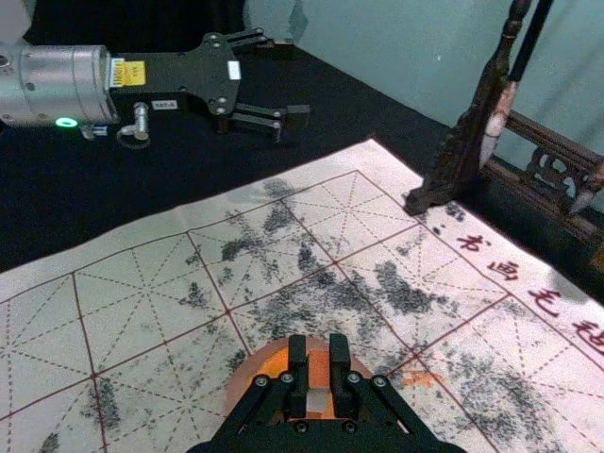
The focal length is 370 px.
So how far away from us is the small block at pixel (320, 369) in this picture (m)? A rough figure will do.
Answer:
Somewhere near 0.16 m.
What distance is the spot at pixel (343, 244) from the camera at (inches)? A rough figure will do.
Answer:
The depth is 13 in.
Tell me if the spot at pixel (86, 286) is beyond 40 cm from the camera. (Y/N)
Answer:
N
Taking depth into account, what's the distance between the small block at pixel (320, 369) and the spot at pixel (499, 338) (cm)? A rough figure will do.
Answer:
Around 17 cm, point to point.
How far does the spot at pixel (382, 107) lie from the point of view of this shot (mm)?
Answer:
I'd say 521 mm.
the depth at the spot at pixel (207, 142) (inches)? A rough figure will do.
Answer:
About 18 in.
